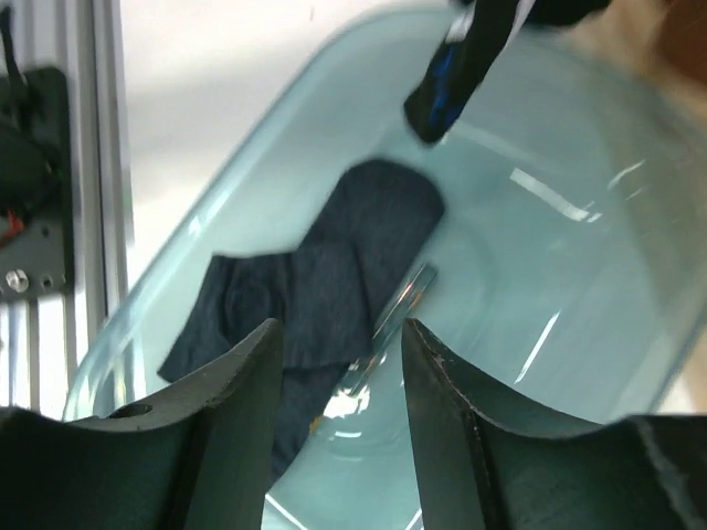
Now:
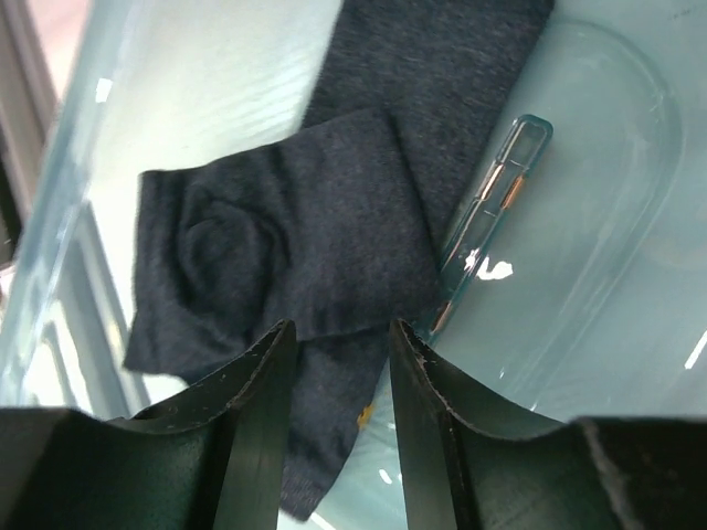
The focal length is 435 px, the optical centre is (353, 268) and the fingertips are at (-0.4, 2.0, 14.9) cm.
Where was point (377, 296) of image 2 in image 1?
[335, 346]
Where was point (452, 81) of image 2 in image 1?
[390, 237]
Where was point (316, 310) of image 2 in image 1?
[298, 351]
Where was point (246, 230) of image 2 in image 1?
[265, 297]
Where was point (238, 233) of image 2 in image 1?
[259, 298]
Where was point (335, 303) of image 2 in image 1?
[310, 347]
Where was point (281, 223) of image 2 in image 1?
[283, 297]
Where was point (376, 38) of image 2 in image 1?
[352, 206]
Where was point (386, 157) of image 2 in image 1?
[350, 270]
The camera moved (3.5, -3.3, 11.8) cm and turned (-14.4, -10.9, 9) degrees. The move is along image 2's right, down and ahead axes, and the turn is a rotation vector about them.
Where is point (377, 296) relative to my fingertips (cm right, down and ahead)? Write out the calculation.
In image 1: (335, 346)
Lens distortion: small
With the camera's turn undone = (335, 346) rotated by (14.4, 10.9, -9) degrees = (422, 231)
Parallax in y = 231 − 296 = -65 px
Pixels from centre = 231 − 268 = -37 px
Depth = (focal length × move down − pixels from centre × move ahead) / parallax = (435 × (-3.3) − (-37) × 11.8) / (-65) = (-1435.5 − (-436.6)) / (-65) = -998.9 / (-65) = 15.4 cm
Right of the camera = (x − centre x) × depth / focal length = (377 − 353) × 15.4 / 435 = 0.8 cm
Down from the camera = (y − centre y) × depth / focal length = (296 − 268) × 15.4 / 435 = 1.0 cm
Offset = (right, down, depth) − fingertips = (0.8, 1.0, 15.4) − (-0.4, 2.0, 14.9) = (1.2, -1.0, 0.5) cm
Between the fingers? maybe
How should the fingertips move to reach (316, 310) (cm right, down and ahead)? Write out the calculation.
In image 1: (298, 351)
Lens distortion: small
With the camera's turn undone = (298, 351) rotated by (14.4, 10.9, -9) degrees = (386, 242)
Parallax in x = 386 − 316 = 70 px
Pixels from centre = 386 − 353 = 33 px
Depth = (focal length × move right − pixels from centre × move ahead) / parallax = (435 × 3.5 − 33 × 11.8) / 70 = (1522.5 − 389.4) / 70 = 1133.1 / 70 = 16.2 cm
Right of the camera = (x − centre x) × depth / focal length = (316 − 353) × 16.2 / 435 = -1.4 cm
Down from the camera = (y − centre y) × depth / focal length = (310 − 268) × 16.2 / 435 = 1.6 cm
Offset = (right, down, depth) − fingertips = (-1.4, 1.6, 16.2) − (-0.4, 2.0, 14.9) = (-1.0, -0.4, 1.3) cm
Between the fingers? maybe
